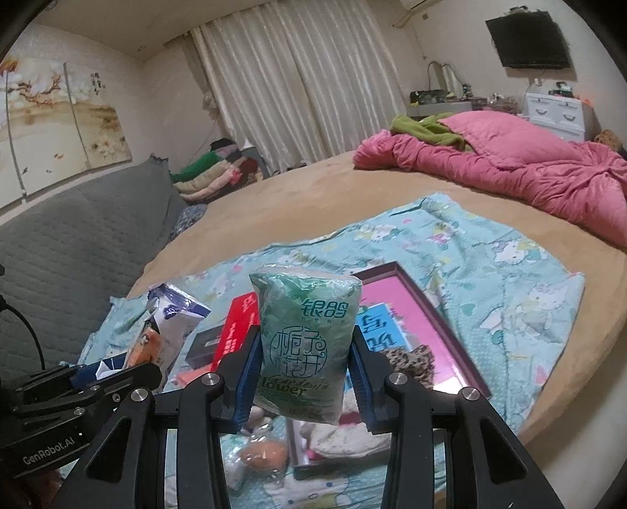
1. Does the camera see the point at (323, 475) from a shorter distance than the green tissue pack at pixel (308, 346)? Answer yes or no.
No.
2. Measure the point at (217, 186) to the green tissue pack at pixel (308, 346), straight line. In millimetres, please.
Close to 2015 mm.
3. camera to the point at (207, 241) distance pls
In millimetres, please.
Estimated at 997 mm.
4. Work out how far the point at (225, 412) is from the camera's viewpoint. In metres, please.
Roughly 0.062 m from the viewpoint.
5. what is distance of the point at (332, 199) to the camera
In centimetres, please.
Somewhere near 93.6 cm.
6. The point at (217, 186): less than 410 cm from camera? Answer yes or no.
Yes.
